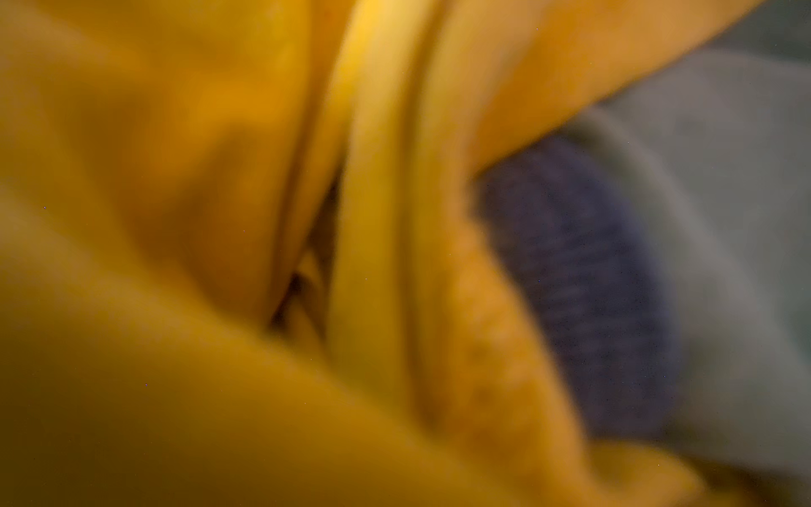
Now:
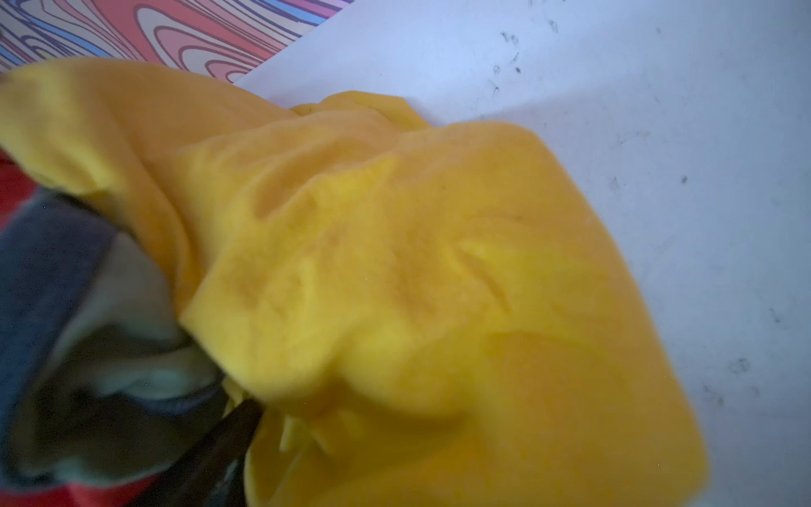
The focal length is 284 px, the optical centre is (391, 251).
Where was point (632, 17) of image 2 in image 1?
out of view
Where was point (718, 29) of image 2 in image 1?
out of view
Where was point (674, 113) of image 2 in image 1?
out of view
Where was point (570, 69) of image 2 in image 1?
out of view
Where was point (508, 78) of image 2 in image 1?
out of view
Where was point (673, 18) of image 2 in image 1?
out of view
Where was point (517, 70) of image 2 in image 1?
out of view
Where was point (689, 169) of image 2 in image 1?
out of view
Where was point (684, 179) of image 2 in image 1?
out of view
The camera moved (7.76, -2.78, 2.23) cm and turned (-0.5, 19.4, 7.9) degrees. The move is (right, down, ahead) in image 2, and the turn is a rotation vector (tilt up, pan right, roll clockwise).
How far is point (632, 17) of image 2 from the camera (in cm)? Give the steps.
Match in image 1: out of view, so can't triangulate
Depth by eye ≈ 16.5 cm
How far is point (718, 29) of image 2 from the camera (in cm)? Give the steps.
Match in image 1: out of view, so can't triangulate
Depth by eye ≈ 14.3 cm
